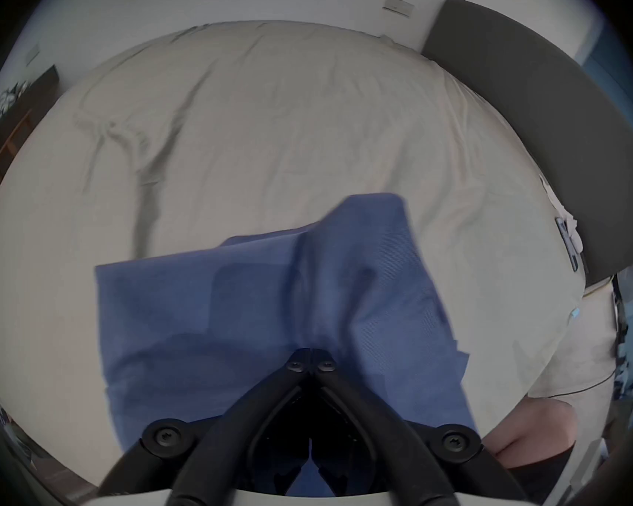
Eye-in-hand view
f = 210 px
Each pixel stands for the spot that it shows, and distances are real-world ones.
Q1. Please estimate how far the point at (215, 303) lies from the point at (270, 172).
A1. 11.6 centimeters

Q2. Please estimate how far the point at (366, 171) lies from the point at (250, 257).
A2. 13.7 centimeters

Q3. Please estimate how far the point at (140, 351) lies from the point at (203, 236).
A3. 9.4 centimeters

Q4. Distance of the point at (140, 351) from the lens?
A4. 9.7 centimeters

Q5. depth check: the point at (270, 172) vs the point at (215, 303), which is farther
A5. the point at (270, 172)

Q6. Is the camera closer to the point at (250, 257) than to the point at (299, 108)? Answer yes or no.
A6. yes

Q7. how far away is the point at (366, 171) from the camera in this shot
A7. 19.2 centimeters

